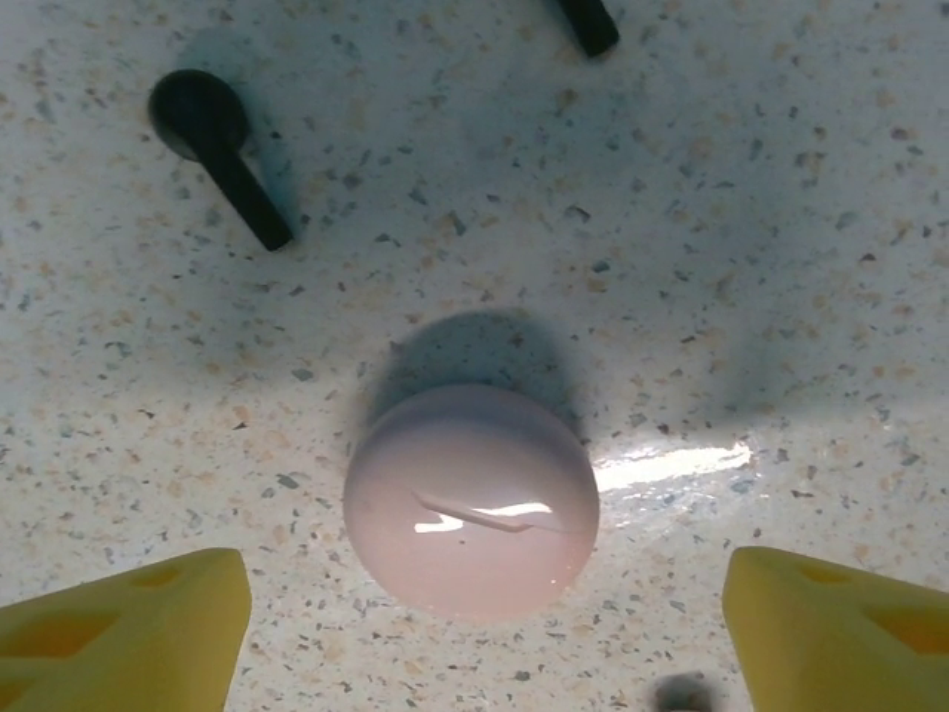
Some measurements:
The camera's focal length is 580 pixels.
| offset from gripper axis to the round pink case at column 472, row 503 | 0.2 cm to the left and 0.2 cm up |
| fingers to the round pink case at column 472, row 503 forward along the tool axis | 1.5 cm |
